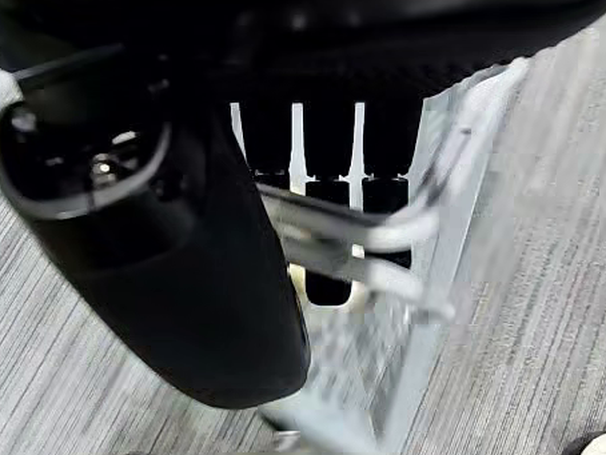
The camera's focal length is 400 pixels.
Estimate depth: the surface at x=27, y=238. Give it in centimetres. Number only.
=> 58.9
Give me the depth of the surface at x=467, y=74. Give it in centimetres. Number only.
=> 6.5
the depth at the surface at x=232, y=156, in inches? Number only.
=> 2.4
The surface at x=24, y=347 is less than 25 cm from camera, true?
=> Nope.
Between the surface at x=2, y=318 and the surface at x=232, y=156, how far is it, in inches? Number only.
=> 26.3
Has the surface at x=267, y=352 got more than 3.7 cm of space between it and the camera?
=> Yep.
